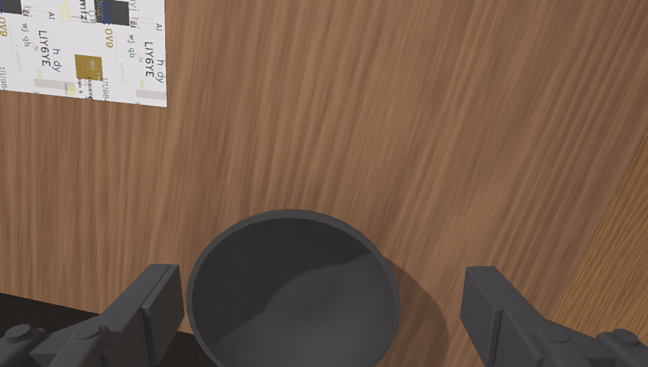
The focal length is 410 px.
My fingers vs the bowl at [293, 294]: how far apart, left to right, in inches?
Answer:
left: 0.7 in
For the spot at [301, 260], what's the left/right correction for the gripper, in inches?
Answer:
left: 0.5 in
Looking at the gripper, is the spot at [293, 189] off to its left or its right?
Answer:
left
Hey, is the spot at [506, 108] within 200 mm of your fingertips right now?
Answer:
yes
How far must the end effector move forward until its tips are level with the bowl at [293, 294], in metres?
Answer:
0.097 m
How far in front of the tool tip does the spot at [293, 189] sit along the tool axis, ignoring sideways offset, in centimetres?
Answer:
10.0 cm
